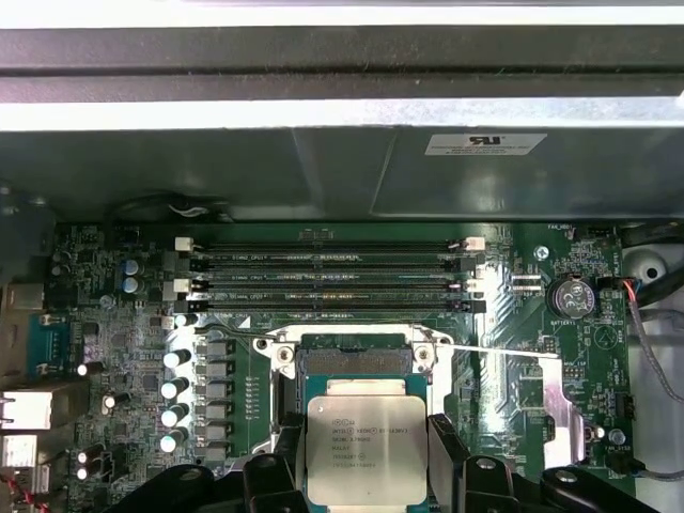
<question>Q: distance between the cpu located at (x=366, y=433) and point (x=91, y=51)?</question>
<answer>About 13.2 centimeters</answer>
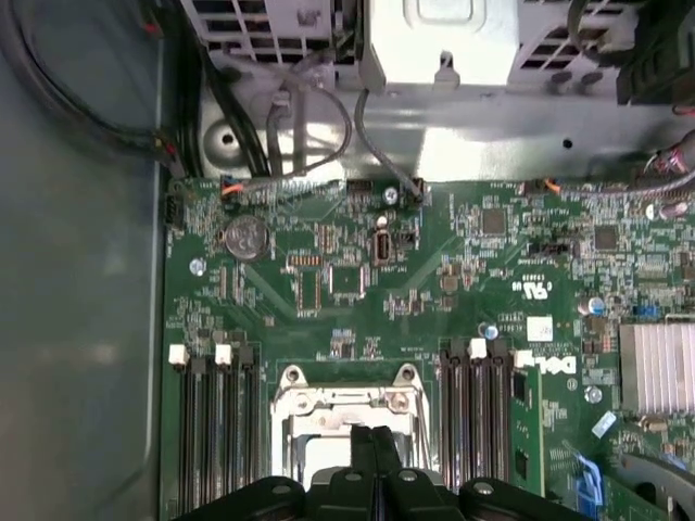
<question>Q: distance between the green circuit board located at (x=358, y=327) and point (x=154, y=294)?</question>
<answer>About 9.8 centimeters</answer>
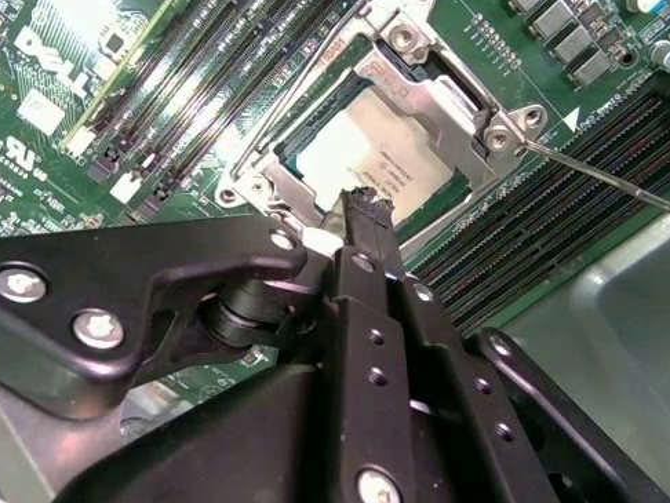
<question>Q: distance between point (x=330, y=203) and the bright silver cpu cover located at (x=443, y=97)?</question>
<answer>About 5.3 centimeters</answer>
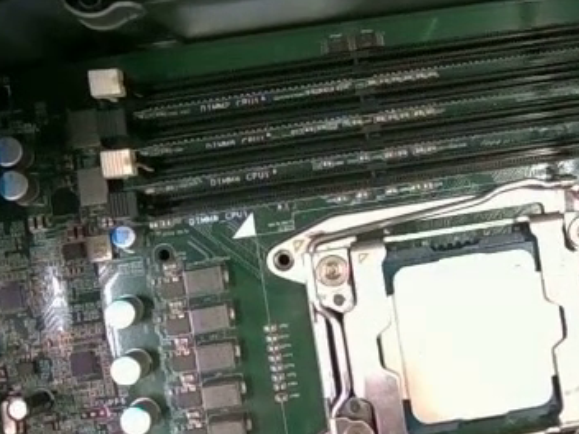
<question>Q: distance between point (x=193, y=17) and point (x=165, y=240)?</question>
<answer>About 6.1 centimeters</answer>
